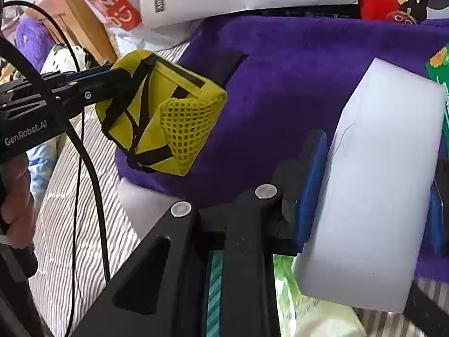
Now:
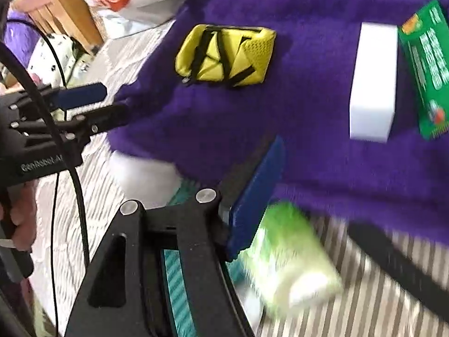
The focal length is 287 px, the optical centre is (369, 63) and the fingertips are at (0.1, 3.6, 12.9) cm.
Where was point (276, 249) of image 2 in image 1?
[296, 298]
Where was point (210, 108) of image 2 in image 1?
[227, 139]
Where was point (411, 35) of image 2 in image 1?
[439, 69]
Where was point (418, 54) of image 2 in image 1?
[448, 90]
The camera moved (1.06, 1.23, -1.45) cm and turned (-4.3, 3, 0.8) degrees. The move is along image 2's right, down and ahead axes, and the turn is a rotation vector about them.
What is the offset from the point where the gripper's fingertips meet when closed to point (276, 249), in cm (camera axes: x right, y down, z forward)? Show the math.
In image 1: (296, 298)
Lens distortion: too large to triangulate
Estimated depth ~ 14.8 cm
Right of the camera ~ -5.9 cm
Down from the camera ~ 11.8 cm
From the fingertips = (right, down, depth) - fingertips = (-5.9, 11.8, 14.8) - (0.1, 3.6, 12.9) = (-6.0, 8.2, 1.9) cm
Would closing now pinch that exact spot? no
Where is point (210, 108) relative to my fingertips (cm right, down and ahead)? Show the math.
In image 1: (227, 139)
Lens distortion: too large to triangulate
Estimated depth ~ 25.3 cm
Right of the camera ~ -15.8 cm
Down from the camera ~ 4.4 cm
From the fingertips = (right, down, depth) - fingertips = (-15.8, 4.4, 25.3) - (0.1, 3.6, 12.9) = (-15.9, 0.8, 12.4) cm
Would closing now pinch that exact spot? no
